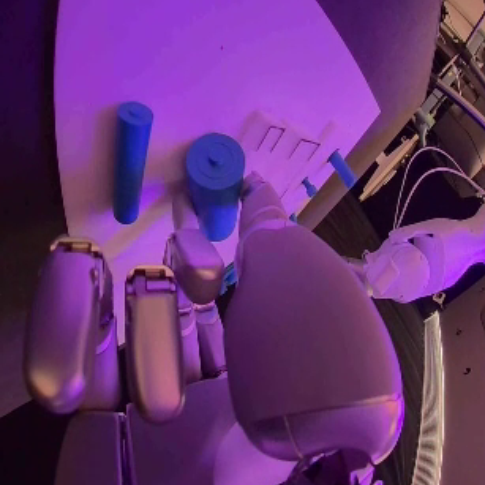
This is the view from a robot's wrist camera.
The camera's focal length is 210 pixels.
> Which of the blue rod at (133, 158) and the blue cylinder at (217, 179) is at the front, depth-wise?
the blue rod
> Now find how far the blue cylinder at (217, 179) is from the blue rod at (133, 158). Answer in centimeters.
4.4 cm
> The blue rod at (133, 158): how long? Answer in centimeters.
4.8 cm
